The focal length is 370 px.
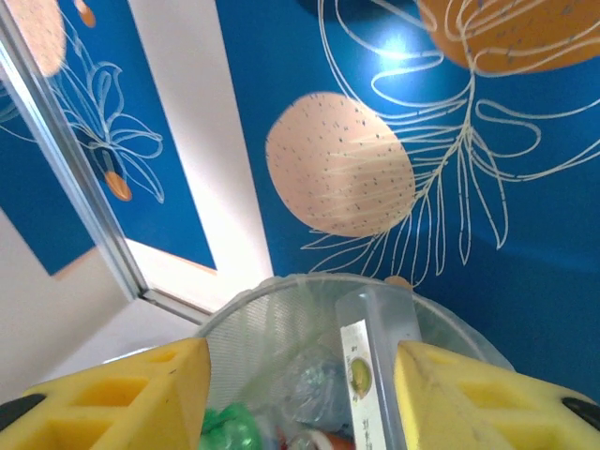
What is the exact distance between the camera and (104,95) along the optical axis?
51.4 cm

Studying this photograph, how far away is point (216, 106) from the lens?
421 millimetres

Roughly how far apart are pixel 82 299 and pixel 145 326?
146 millimetres

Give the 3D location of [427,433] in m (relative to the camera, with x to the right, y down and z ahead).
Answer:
(0.026, 0.042, 0.073)

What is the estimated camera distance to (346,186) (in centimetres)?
39.2

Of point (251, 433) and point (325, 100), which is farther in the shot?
point (325, 100)

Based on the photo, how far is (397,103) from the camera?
0.314m

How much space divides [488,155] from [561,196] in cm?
6.3

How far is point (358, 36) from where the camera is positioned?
0.300m

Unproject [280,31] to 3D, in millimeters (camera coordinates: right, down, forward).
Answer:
(-16, -175, 330)

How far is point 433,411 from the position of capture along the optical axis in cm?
7.0

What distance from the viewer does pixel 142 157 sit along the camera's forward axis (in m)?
0.555

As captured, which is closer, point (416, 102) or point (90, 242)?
point (416, 102)

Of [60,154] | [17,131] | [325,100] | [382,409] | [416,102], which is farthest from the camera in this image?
[60,154]

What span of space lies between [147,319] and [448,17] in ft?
2.340

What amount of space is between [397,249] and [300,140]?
0.523 feet

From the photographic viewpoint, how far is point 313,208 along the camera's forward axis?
1.424 feet
